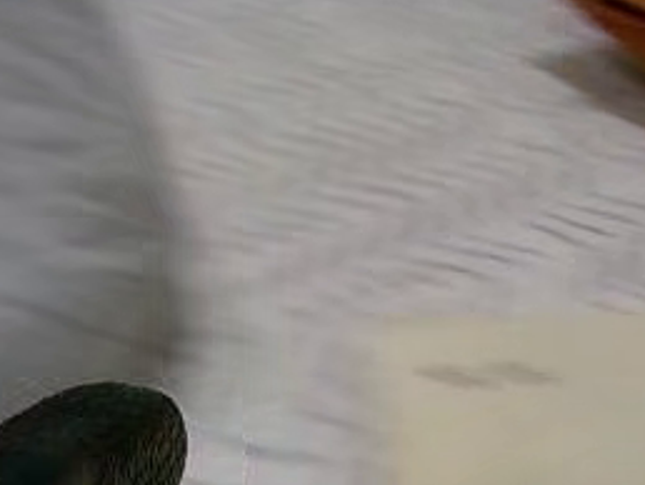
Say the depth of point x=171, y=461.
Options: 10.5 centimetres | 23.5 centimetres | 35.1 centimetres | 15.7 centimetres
10.5 centimetres
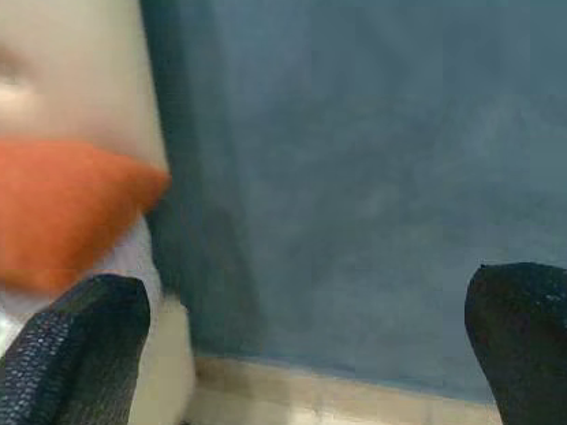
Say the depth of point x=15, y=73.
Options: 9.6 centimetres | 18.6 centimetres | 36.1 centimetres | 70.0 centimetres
70.0 centimetres
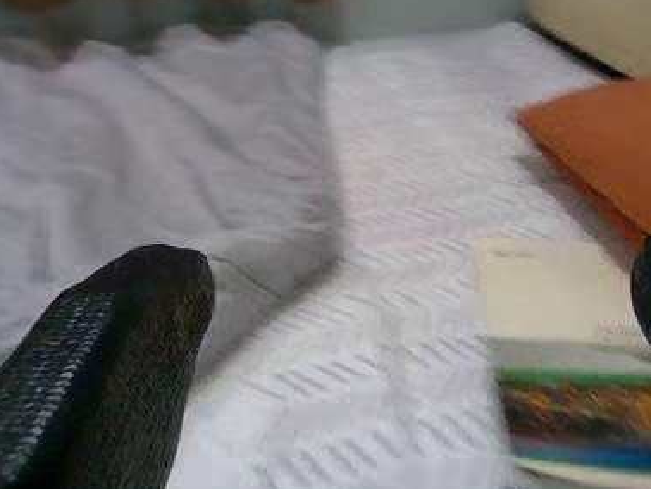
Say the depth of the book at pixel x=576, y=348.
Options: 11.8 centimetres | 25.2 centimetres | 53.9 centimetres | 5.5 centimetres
53.9 centimetres
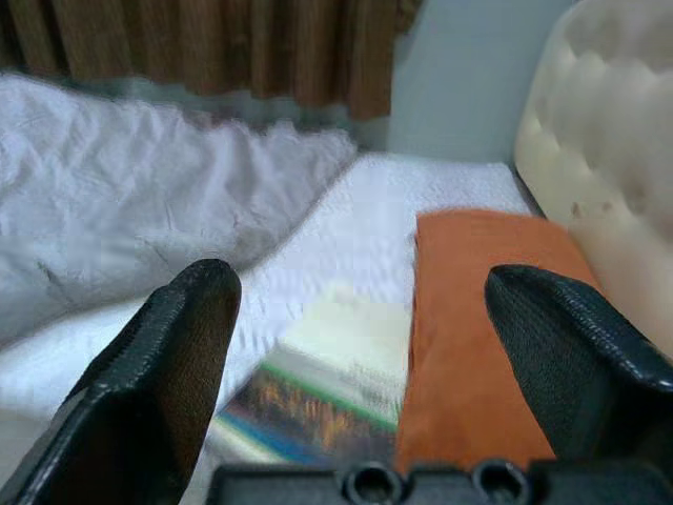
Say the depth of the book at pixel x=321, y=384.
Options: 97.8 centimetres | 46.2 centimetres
46.2 centimetres
